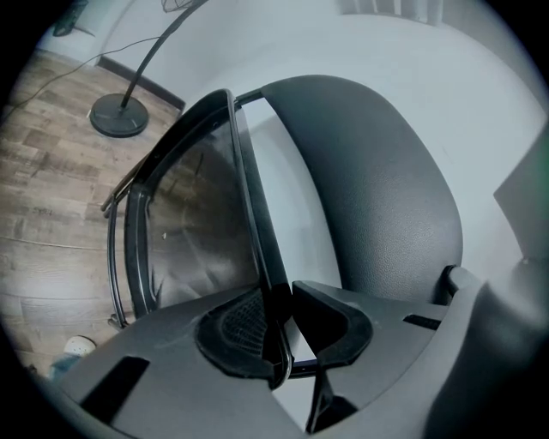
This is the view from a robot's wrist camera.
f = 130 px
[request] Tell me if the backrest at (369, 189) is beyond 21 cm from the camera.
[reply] no
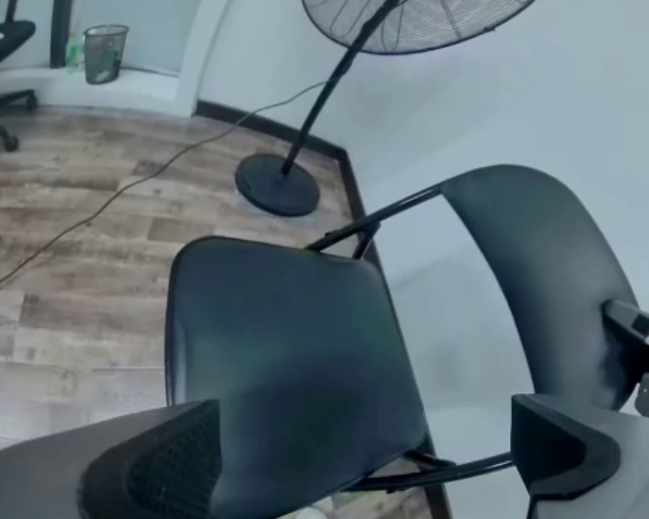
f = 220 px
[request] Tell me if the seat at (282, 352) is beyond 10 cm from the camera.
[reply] yes
